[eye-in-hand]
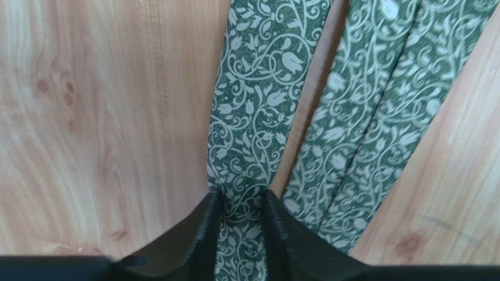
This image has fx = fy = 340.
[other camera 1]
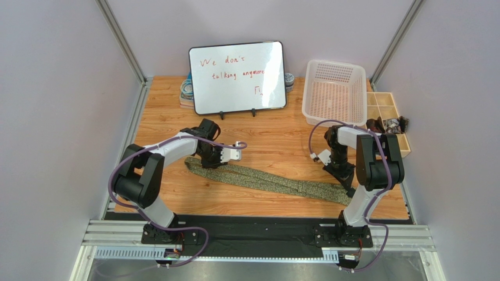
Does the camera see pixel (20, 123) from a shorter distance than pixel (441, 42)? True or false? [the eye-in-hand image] false
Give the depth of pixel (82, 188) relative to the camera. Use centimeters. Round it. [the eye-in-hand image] 16 cm
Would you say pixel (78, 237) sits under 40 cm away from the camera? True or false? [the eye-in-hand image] true
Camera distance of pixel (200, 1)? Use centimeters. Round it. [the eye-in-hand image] 12 cm
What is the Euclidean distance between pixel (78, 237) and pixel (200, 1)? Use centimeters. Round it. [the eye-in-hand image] 13 cm
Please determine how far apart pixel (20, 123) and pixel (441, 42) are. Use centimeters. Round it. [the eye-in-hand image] 17 cm
